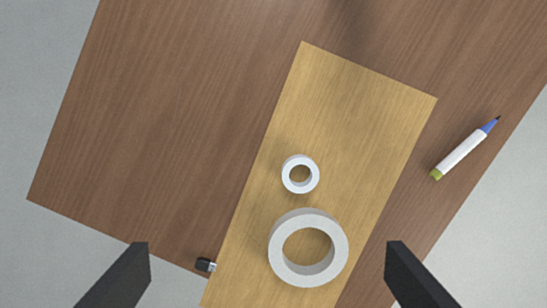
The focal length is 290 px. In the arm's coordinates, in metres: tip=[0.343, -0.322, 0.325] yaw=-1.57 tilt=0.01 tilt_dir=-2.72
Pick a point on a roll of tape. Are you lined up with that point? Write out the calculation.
Roll of tape: pixel (300, 185)
Where the gripper would land: (267, 144)
Error right in the picture ≈ 0.046 m
Error up in the picture ≈ -0.055 m
Picture right, in the arm's axes = (cos(yaw), sin(yaw)) = (cos(-1.57), sin(-1.57)) = (0.001, -1.000)
Picture up, in the arm's axes = (-sin(yaw), cos(yaw)) = (1.000, 0.001)
Move = error right · picture right + error up · picture up = 0.046 · (0.001, -1.000) + (-0.055) · (1.000, 0.001) = (-0.055, -0.046) m
New position = tip + move = (0.343, -0.322) + (-0.055, -0.046) = (0.288, -0.368) m
Distance to move = √((-0.055)² + (-0.046)²) = 0.072 m
Lined up (within 0.02 m)? 0.072 ≥ 0.02, so no
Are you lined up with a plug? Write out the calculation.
Plug: pixel (205, 264)
Where the gripper would land: (267, 144)
Error right in the picture ≈ -0.091 m
Error up in the picture ≈ -0.177 m
Picture right, in the arm's axes = (cos(yaw), sin(yaw)) = (cos(-1.57), sin(-1.57)) = (0.001, -1.000)
Picture up, in the arm's axes = (-sin(yaw), cos(yaw)) = (1.000, 0.001)
Move = error right · picture right + error up · picture up = -0.091 · (0.001, -1.000) + (-0.177) · (1.000, 0.001) = (-0.177, 0.091) m
New position = tip + move = (0.343, -0.322) + (-0.177, 0.091) = (0.166, -0.231) m
Distance to move = √((-0.177)² + 0.091²) = 0.199 m
Lined up (within 0.02 m)? 0.199 ≥ 0.02, so no
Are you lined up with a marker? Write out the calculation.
Marker: pixel (461, 150)
Where the gripper would land: (267, 144)
Error right in the picture ≈ 0.267 m
Error up in the picture ≈ -0.006 m
Picture right, in the arm's axes = (cos(yaw), sin(yaw)) = (cos(-1.57), sin(-1.57)) = (0.001, -1.000)
Picture up, in the arm's axes = (-sin(yaw), cos(yaw)) = (1.000, 0.001)
Move = error right · picture right + error up · picture up = 0.267 · (0.001, -1.000) + (-0.006) · (1.000, 0.001) = (-0.006, -0.267) m
New position = tip + move = (0.343, -0.322) + (-0.006, -0.267) = (0.337, -0.589) m
Distance to move = √((-0.006)² + (-0.267)²) = 0.267 m
Lined up (within 0.02 m)? 0.267 ≥ 0.02, so no
